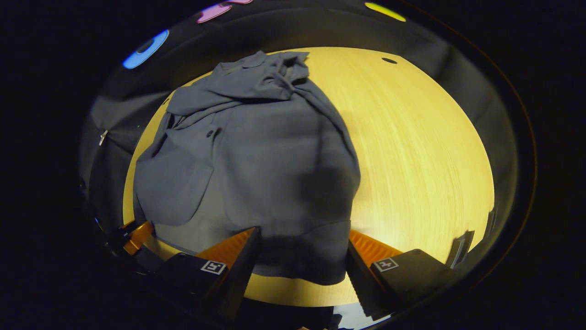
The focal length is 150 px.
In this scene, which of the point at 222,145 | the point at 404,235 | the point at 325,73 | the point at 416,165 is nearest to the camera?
the point at 404,235

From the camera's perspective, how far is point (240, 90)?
0.769ft

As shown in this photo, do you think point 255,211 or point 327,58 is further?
point 327,58

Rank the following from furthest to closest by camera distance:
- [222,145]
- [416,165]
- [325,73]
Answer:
[325,73] → [222,145] → [416,165]

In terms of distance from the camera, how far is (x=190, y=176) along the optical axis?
194 millimetres

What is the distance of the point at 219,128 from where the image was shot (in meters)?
0.21

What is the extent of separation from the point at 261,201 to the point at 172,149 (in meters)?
0.25

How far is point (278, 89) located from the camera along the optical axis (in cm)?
19.9

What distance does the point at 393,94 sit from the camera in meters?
0.20

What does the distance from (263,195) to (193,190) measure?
0.12m

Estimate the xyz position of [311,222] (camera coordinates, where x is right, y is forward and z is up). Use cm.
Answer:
(1.7, 13.8, -6.1)

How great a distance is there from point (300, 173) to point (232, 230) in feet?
0.36

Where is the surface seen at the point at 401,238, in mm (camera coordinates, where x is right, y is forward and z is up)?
(122, 115, -89)

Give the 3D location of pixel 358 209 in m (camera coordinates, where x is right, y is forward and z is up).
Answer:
(0.068, 0.141, -0.050)

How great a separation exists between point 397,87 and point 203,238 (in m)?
0.45

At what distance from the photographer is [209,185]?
17.7cm

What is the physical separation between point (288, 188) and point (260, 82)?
189mm

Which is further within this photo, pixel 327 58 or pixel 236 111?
pixel 327 58

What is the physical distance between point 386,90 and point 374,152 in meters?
0.17

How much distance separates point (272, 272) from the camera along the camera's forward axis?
120 mm

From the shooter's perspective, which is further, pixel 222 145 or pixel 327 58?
pixel 327 58

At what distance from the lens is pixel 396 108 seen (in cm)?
18.5

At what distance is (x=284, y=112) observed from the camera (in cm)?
21.0
